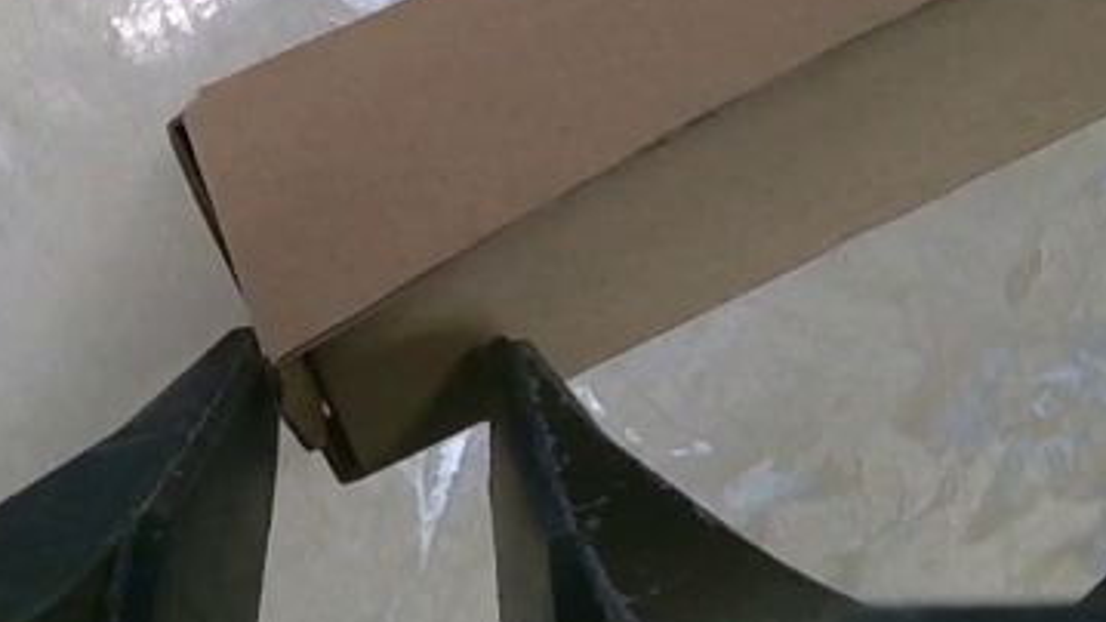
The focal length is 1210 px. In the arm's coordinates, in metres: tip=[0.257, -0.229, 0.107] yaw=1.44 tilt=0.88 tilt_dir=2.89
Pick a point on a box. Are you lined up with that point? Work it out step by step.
Box: pixel (636, 118)
Going straight down, the gripper lands at: (377, 353)
Offset right in the picture ≈ 0.029 m
Offset up in the picture ≈ 0.029 m
Picture right, in the arm's axes = (cos(yaw), sin(yaw)) = (cos(1.44), sin(1.44)) = (0.130, 0.991)
Picture up, in the arm's axes = (-sin(yaw), cos(yaw)) = (-0.991, 0.130)
Move = offset right × picture right + offset up × picture up = 0.029 × (0.130, 0.991) + 0.029 × (-0.991, 0.130) = (-0.025, 0.033) m
Goal = tip + move = (0.257, -0.229) + (-0.025, 0.033) = (0.232, -0.196) m
Length of the move = √((-0.025)² + 0.033²) = 0.041 m
Lined up (within 0.02 m)? 0.041 ≥ 0.02, so no
